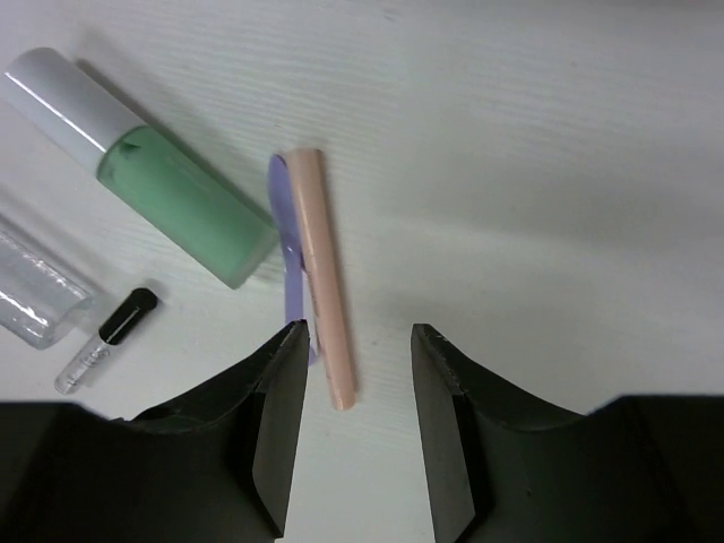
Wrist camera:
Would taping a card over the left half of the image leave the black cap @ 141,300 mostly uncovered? No.
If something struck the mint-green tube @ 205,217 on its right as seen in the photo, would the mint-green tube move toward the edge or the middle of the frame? The edge.
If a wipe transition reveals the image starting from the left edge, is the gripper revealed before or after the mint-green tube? After.
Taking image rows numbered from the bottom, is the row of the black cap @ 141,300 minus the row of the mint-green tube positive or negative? Negative.
